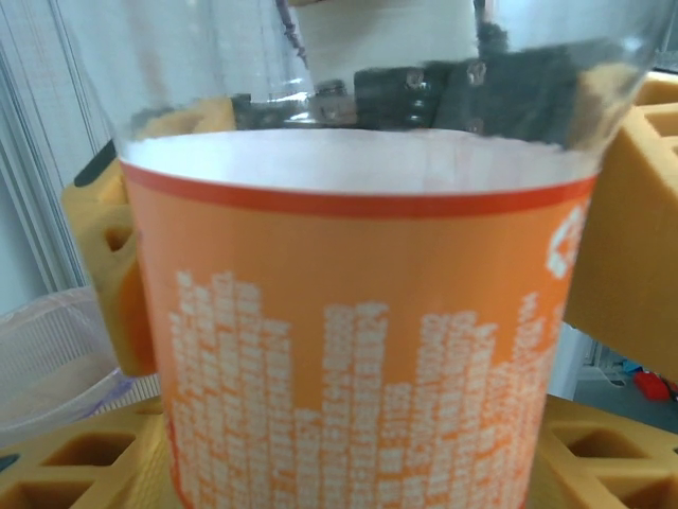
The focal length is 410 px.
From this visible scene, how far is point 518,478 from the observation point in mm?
60

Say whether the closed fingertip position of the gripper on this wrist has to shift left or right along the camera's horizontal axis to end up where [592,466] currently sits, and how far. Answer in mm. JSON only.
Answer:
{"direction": "right", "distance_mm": 36}

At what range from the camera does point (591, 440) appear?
0.071 m

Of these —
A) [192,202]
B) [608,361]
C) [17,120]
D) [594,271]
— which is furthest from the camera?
[608,361]

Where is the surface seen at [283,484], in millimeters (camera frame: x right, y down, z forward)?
(-7, 31, 55)

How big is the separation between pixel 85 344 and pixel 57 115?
37.8 centimetres

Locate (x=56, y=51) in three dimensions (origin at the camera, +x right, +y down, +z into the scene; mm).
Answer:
(-432, -311, 635)

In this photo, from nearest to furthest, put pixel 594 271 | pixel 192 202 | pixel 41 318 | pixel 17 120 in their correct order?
pixel 192 202 < pixel 594 271 < pixel 41 318 < pixel 17 120

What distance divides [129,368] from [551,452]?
0.064 meters

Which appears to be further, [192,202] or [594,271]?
[594,271]

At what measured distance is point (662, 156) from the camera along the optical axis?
62mm

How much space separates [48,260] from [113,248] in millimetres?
854

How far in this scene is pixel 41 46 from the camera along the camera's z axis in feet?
2.074

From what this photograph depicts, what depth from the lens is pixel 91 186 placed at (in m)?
0.084

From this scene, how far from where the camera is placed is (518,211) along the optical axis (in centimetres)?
5.2

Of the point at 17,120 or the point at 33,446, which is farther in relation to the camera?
the point at 17,120

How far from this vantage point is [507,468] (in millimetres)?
58

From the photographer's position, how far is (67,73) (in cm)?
64.8

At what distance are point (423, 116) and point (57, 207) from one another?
0.854 meters

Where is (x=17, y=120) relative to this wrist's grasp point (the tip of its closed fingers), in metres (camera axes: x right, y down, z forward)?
(-0.525, -0.251, 0.580)

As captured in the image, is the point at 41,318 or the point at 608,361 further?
the point at 608,361

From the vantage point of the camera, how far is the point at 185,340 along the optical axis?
0.059m

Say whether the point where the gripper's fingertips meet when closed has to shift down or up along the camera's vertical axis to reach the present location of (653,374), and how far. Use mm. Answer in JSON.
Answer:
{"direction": "down", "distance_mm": 169}

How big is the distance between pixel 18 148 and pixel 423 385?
86.2 cm

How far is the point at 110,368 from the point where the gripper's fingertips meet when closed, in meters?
0.662

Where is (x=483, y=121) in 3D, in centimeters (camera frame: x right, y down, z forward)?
(1.9, -1.7, 5.3)

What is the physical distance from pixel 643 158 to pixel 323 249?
0.052 m
